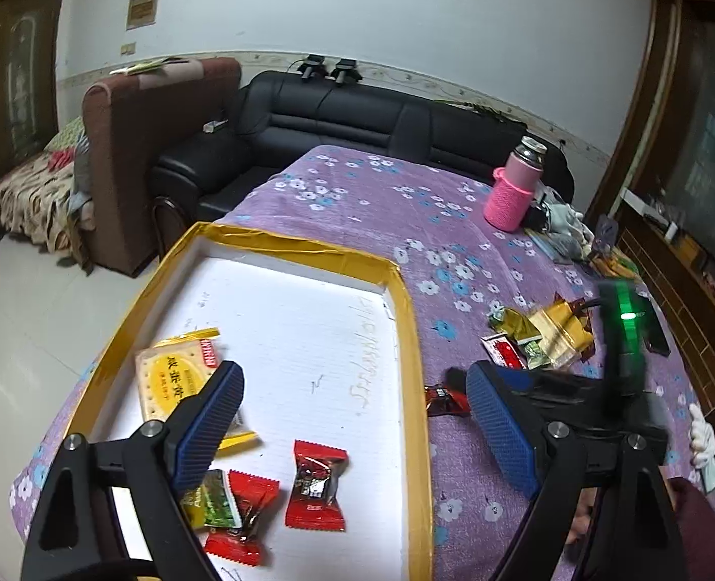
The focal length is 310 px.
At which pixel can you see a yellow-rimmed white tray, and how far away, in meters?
(411, 333), 0.259 meters

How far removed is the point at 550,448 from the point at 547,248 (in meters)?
0.566

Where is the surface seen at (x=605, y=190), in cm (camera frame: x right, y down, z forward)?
(138.2, -54.5, 126.9)

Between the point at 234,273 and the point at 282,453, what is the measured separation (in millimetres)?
187

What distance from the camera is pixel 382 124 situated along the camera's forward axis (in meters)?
1.318

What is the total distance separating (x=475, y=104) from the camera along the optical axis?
1.387m

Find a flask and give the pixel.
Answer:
(510,191)

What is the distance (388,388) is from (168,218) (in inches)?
50.20

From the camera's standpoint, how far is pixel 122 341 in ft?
0.600

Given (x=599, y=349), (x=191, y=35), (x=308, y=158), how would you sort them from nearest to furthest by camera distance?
(x=599, y=349) → (x=308, y=158) → (x=191, y=35)

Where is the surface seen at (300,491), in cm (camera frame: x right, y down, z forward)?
(-3.6, 12.9, 16.9)

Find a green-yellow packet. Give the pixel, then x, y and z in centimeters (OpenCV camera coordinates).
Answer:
(212, 503), at (-8.1, 12.2, 13.4)

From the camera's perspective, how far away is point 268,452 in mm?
191

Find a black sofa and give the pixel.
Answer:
(358, 119)

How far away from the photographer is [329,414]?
0.226 metres

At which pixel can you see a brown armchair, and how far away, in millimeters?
(129,150), 867 millimeters

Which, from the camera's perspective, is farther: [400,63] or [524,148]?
[400,63]

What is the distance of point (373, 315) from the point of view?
316mm

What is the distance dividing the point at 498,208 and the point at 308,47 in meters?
1.478

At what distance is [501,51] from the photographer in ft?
3.809

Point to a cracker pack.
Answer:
[174, 379]

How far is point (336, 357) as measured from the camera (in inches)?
10.54

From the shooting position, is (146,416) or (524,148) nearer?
(146,416)
